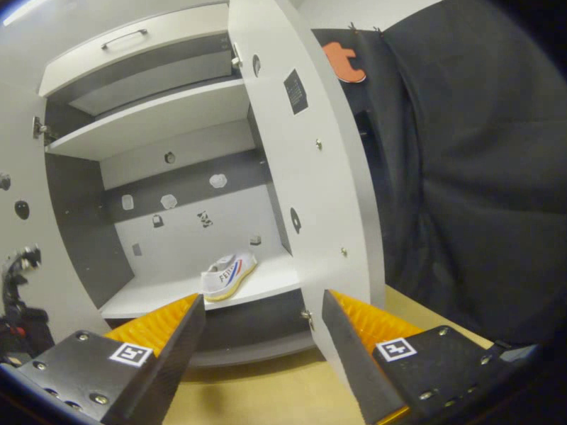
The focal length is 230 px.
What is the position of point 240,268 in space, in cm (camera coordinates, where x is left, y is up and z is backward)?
(9.3, -14.3, -48.5)

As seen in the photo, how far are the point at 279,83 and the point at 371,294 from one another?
23.8 centimetres

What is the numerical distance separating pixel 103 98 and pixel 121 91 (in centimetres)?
6.3

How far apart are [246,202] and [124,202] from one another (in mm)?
393

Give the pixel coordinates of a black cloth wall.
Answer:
(479, 176)

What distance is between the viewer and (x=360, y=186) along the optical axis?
0.144 metres

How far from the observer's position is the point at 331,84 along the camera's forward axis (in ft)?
0.430

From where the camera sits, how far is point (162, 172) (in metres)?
0.604

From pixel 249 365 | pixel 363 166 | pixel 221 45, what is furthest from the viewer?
pixel 249 365

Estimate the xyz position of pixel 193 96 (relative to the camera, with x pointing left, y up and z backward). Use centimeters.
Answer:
(16.6, 25.1, -35.5)

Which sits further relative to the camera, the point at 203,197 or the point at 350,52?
the point at 350,52

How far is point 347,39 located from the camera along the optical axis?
745 mm

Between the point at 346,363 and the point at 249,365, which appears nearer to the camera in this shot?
the point at 346,363

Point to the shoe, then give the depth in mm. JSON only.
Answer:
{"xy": [229, 275], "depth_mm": 435}

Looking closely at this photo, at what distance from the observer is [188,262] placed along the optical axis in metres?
0.652

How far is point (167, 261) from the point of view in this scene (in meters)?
0.635

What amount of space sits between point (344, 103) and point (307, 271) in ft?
0.905

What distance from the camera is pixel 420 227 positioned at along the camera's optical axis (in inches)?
34.51

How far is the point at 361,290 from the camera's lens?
17.2 cm
